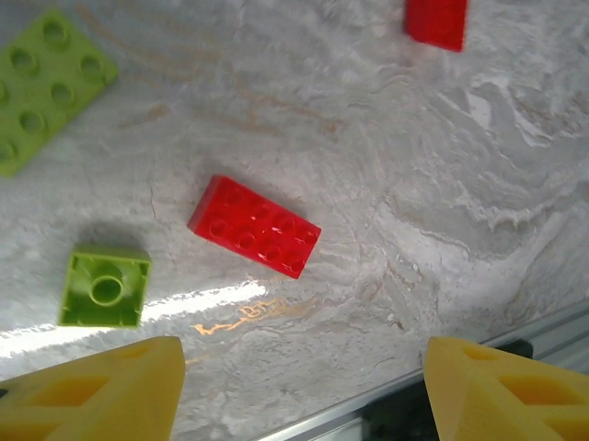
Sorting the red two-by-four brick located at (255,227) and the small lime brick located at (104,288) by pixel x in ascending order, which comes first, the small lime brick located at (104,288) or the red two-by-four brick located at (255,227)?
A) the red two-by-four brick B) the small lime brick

B)

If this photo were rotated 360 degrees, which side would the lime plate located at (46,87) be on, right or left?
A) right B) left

B)

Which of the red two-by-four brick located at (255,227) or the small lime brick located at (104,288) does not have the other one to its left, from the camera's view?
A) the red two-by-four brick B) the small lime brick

B)

